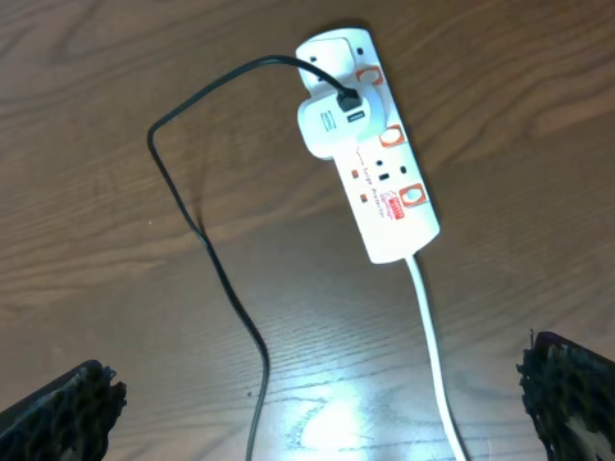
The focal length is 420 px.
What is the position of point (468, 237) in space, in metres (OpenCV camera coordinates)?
(0.144, 0.006, 0.374)

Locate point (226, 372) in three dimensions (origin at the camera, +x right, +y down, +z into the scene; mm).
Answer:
(-83, 144, 423)

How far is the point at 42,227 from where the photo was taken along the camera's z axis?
0.45 meters

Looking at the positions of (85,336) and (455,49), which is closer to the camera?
(455,49)

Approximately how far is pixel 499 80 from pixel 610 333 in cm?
24.0

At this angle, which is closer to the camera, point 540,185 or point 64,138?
point 540,185

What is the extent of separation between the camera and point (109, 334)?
1.455ft

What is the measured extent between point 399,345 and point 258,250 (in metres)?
0.16

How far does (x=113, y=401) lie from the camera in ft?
0.32

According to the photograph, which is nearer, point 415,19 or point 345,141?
point 345,141

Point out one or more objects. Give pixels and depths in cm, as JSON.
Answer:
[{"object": "socket", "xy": [391, 192], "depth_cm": 35.7}]

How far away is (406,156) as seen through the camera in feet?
1.17

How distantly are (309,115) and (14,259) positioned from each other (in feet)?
1.22

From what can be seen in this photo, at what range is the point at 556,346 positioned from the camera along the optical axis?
86 millimetres

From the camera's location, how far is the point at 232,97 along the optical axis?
0.40 metres

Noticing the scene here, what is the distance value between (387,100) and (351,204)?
0.311 ft

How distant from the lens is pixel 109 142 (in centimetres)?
43.0

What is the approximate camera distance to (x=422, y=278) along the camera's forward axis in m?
0.38
